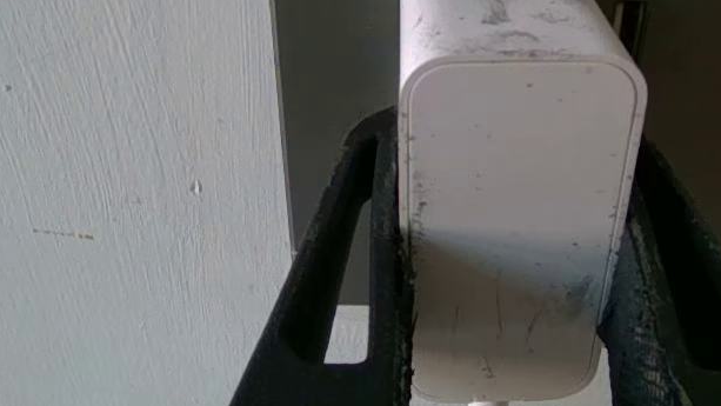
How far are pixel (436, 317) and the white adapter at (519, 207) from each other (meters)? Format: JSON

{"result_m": 0.022}

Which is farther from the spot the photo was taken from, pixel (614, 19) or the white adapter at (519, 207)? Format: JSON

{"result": "pixel (614, 19)"}

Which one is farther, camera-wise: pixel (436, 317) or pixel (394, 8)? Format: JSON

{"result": "pixel (394, 8)"}

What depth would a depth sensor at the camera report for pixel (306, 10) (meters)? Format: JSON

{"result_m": 0.132}

